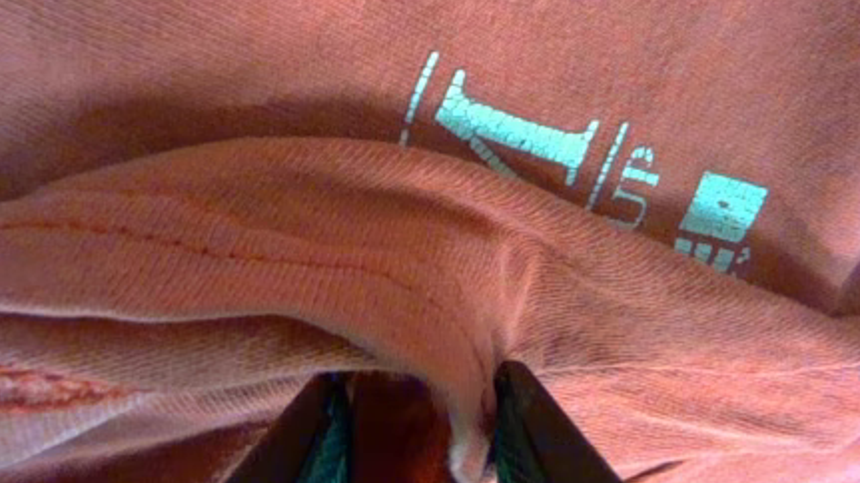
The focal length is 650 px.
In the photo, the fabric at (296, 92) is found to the left of the gripper.
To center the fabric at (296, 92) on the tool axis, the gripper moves 1.6 centimetres to the left and 4.4 centimetres up.
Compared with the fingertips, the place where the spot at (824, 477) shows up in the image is lower.
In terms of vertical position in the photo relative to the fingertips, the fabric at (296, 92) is further up.
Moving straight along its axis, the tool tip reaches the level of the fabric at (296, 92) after 0.8 centimetres.
